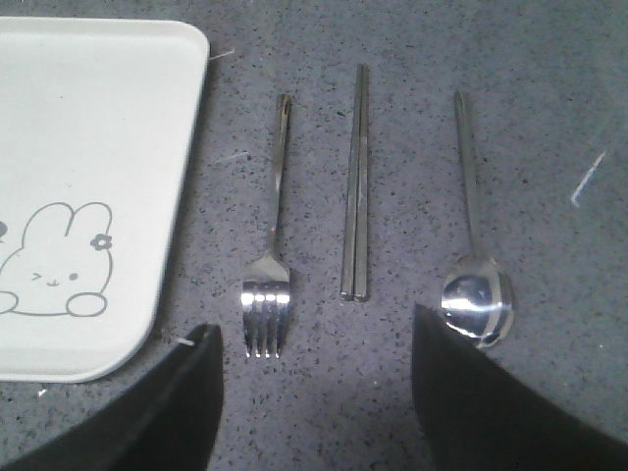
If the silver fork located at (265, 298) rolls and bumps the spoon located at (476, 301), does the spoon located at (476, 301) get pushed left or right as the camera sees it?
right

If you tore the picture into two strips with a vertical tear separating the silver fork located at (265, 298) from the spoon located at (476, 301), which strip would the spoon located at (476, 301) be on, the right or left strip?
right

